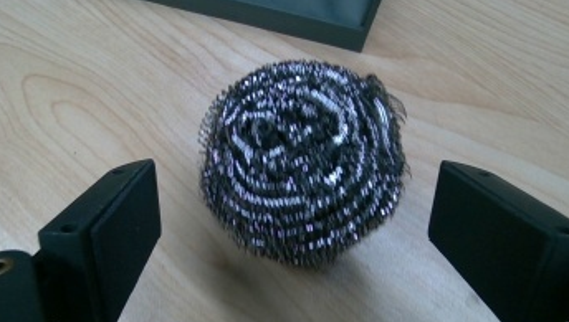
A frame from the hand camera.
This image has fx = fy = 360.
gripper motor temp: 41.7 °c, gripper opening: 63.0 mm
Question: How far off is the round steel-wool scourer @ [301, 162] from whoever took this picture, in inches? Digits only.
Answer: 3.8

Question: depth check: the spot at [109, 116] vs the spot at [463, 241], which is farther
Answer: spot at [109, 116]

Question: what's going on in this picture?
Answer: a round, shiny metal scourer sits on a light wood-grain surface between two dark gripper jaws, with part of a dark rectangular object at the top edge.

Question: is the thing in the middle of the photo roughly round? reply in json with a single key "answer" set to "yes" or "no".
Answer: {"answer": "yes"}

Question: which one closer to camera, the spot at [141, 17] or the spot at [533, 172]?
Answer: spot at [533, 172]

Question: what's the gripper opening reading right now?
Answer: the gripper opening reads 63.0 mm.

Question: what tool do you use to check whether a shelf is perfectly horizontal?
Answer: a spirit level

